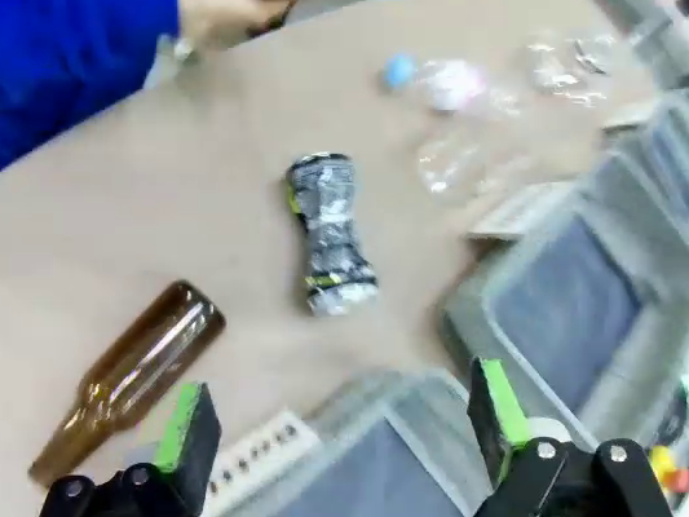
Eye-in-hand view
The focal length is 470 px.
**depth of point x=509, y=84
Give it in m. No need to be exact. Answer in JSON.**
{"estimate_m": 0.55}

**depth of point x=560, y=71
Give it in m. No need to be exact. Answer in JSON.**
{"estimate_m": 0.60}

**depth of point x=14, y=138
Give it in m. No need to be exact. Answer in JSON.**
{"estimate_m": 0.35}

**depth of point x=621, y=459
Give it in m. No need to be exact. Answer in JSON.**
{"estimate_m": 0.09}

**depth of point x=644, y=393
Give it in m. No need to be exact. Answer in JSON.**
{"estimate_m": 0.41}

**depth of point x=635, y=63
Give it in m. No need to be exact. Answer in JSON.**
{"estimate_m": 0.71}

